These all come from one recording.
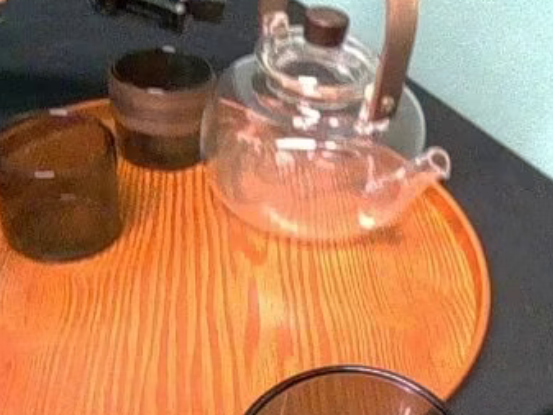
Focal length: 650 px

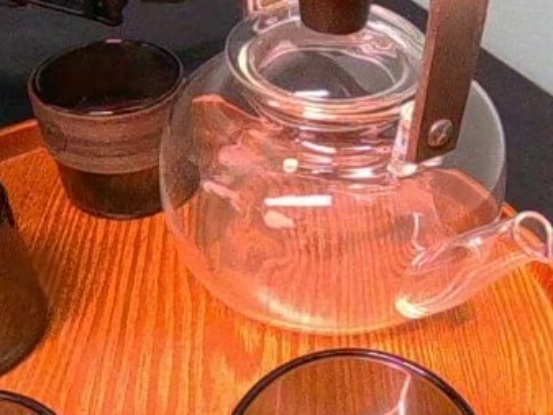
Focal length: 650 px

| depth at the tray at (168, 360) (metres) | 0.254 |
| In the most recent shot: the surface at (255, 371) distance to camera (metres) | 0.248 |
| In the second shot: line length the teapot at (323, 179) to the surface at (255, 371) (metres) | 0.081 |
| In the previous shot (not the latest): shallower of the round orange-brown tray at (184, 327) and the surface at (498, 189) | round orange-brown tray at (184, 327) |
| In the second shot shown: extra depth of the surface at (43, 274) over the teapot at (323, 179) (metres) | 0.069 |
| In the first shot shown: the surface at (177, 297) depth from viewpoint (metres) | 0.355 |
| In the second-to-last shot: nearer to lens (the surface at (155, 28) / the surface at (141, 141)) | surface at (141, 141) |
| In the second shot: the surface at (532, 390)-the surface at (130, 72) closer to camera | surface at (532, 390) |
